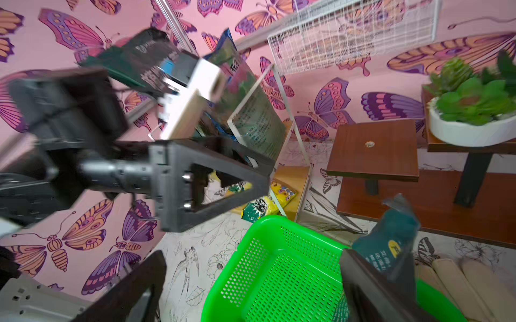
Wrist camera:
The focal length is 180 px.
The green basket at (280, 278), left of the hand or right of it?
right
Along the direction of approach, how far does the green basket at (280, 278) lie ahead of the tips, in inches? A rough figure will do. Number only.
8
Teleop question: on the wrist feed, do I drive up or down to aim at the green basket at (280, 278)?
down
